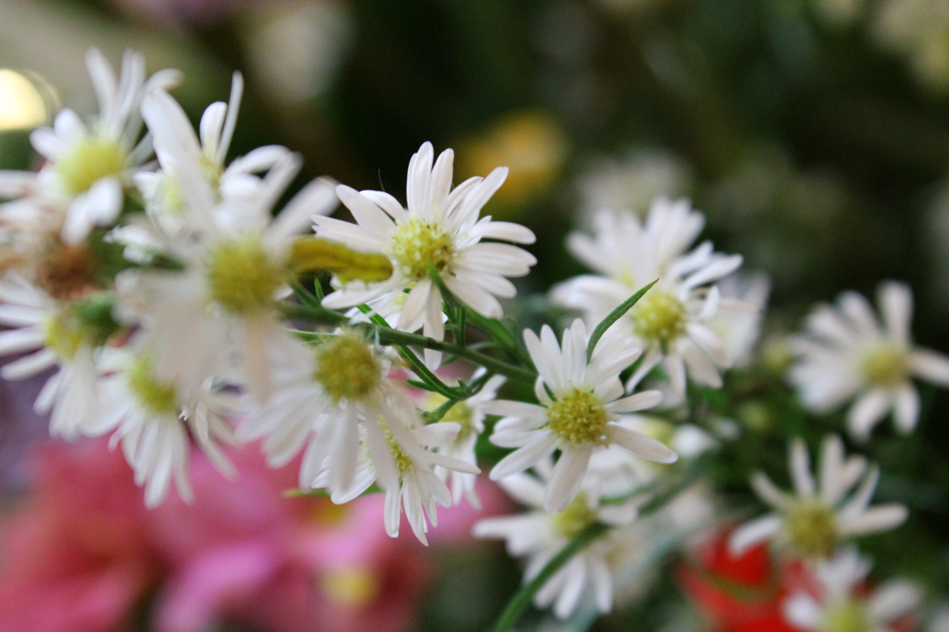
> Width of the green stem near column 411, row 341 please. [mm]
Looks like 1 mm.
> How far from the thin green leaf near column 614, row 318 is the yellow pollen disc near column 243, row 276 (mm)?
My estimate is 34 mm.
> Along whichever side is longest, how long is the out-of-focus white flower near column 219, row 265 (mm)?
Looks like 21 mm.
